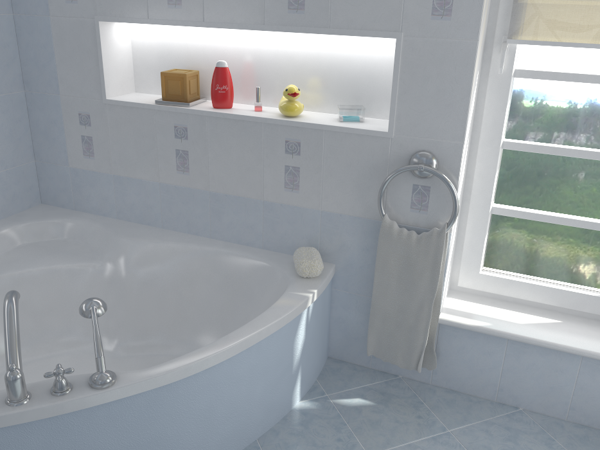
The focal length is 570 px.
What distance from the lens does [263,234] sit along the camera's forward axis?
2.38 metres

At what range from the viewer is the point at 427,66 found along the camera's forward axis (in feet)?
6.23

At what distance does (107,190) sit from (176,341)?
778 millimetres

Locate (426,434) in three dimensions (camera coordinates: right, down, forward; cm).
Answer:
(46, 75, 205)

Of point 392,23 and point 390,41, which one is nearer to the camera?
point 392,23

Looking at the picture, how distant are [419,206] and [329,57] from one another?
678mm

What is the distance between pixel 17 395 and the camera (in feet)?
4.83

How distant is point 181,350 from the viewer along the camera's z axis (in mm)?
2404

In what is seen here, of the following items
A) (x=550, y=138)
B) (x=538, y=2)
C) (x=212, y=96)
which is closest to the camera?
(x=538, y=2)

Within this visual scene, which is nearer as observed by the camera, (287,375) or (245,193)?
(287,375)

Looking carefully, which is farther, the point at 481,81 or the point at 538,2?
the point at 481,81

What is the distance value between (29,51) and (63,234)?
0.83m

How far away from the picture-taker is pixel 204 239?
2.48m

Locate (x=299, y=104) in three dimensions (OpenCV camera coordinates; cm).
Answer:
(0, -46, 219)

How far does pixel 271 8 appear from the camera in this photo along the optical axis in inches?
80.1

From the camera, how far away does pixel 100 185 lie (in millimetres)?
2638

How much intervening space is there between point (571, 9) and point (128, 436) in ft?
6.22

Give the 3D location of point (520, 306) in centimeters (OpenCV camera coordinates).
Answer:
(87, 32, 225)

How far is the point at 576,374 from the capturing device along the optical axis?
206 centimetres

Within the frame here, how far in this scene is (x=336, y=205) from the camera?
2.20 meters

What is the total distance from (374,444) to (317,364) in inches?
16.1

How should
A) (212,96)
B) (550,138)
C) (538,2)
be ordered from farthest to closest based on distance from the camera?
(212,96) → (550,138) → (538,2)

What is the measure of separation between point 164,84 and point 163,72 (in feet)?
0.15
